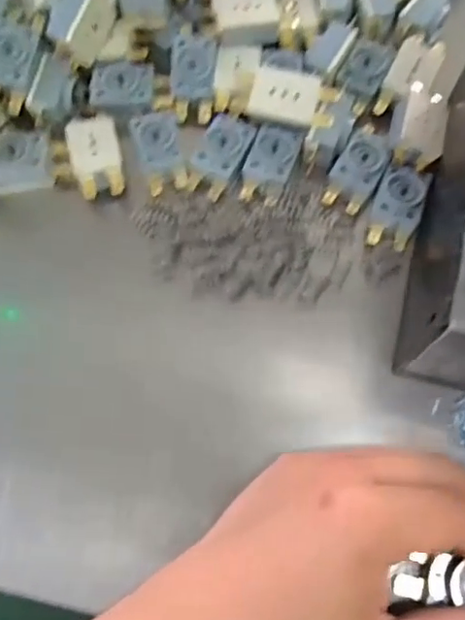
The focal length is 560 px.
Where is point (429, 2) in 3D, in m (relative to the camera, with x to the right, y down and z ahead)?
(0.124, -0.194, 0.347)

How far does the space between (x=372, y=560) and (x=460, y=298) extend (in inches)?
4.19

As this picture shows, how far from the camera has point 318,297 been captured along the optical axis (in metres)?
0.301

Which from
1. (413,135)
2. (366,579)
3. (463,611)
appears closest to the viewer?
(366,579)

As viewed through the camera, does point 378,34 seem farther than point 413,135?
Yes

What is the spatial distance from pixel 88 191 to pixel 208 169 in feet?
0.223

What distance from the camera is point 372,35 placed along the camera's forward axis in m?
0.353

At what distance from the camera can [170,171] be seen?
0.323 metres

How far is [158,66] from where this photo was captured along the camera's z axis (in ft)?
1.169

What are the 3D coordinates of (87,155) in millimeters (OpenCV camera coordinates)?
(-81, -87, 317)

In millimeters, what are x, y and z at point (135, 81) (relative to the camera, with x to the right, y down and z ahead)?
(-59, -138, 341)

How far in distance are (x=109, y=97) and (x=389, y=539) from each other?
0.286 meters

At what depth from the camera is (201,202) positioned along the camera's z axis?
12.78 inches

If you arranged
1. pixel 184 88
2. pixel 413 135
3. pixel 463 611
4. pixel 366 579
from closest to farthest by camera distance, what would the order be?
1. pixel 366 579
2. pixel 463 611
3. pixel 413 135
4. pixel 184 88

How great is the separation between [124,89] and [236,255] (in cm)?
12.5

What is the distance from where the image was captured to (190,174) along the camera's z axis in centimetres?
33.0

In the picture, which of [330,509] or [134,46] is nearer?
[330,509]

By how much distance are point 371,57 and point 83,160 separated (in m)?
0.186

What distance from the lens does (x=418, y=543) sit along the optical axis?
0.198 metres

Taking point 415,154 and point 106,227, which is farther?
point 106,227

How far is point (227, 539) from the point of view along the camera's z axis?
231mm

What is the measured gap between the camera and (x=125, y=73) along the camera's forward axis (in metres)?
0.338

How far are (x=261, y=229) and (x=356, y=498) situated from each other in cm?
16.6
